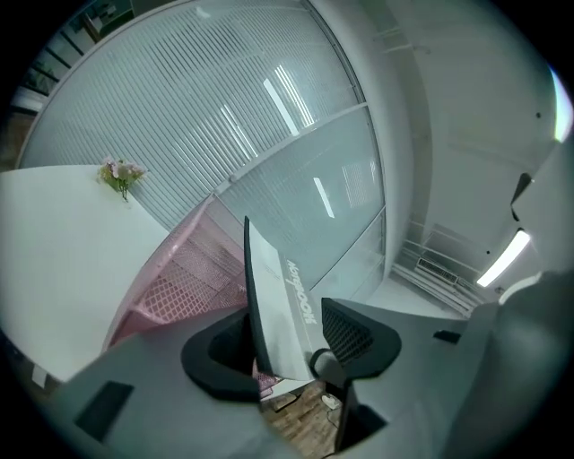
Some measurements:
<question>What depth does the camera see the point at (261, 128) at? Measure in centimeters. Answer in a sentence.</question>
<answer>I'd say 52.9 centimeters.</answer>
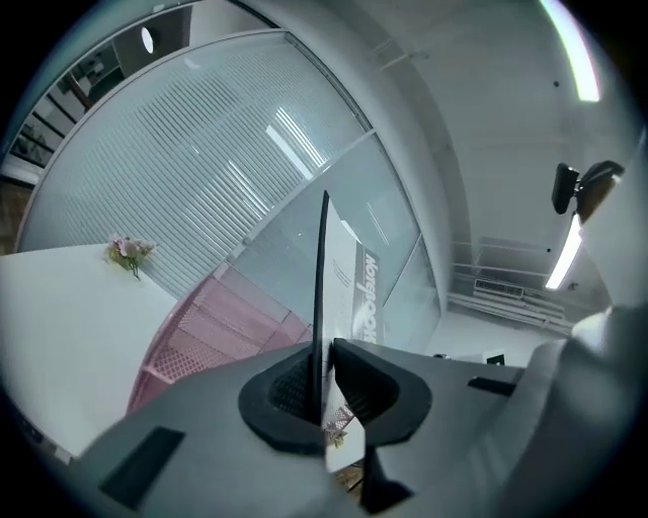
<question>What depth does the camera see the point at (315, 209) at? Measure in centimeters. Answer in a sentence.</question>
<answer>I'd say 75.1 centimeters.</answer>
